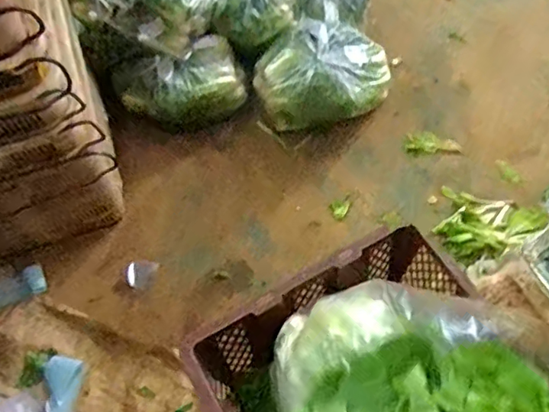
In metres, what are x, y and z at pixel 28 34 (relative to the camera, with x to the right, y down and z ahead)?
(-0.423, -0.297, 0.982)

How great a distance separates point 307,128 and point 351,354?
1.077 m

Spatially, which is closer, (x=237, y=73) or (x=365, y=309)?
(x=365, y=309)

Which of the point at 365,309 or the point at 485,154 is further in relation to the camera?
the point at 485,154

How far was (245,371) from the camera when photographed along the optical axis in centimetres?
72.4

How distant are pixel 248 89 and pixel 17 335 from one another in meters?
0.901

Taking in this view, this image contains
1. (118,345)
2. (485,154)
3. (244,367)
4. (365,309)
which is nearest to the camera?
(365,309)

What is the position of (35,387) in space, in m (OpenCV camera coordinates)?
(-0.553, 0.424, 1.304)

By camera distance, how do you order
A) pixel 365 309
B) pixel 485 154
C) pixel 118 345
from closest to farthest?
pixel 365 309 < pixel 118 345 < pixel 485 154

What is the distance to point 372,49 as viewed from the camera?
1.559 m

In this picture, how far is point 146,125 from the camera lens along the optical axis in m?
1.649

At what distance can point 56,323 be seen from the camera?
4.517 feet

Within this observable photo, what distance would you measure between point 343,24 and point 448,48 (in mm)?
438

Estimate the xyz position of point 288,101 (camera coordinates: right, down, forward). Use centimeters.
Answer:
(4.1, -29.6, 151.9)

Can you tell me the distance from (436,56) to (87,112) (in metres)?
1.145

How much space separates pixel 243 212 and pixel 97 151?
43.2 centimetres

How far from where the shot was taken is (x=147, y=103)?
1.609 metres

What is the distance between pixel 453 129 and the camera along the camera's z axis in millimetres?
1552

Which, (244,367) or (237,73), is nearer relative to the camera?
(244,367)

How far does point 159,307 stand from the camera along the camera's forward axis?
1.378 meters

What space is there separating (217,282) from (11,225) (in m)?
0.497

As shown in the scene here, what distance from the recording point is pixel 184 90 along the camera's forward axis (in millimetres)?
1546

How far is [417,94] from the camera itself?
5.394 feet
